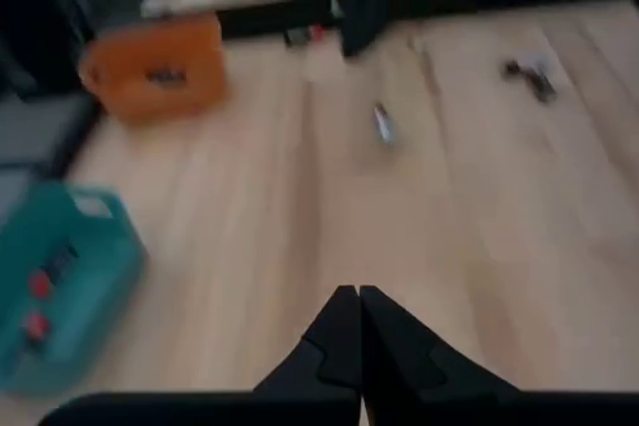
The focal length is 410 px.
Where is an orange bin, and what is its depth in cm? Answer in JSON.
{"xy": [151, 69], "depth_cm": 51.2}
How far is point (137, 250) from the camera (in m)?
0.328
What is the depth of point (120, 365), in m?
0.293
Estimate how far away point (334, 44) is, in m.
0.513
